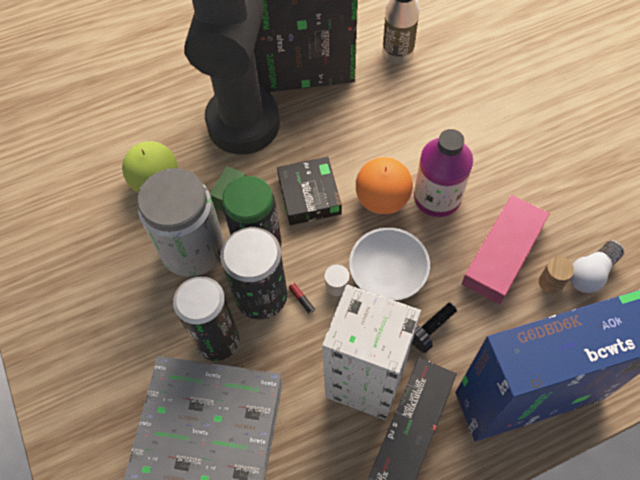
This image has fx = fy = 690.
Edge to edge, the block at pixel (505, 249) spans 51 millimeters.
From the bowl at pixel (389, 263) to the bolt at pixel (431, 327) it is 105 millimeters.
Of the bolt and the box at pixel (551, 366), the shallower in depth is the box.
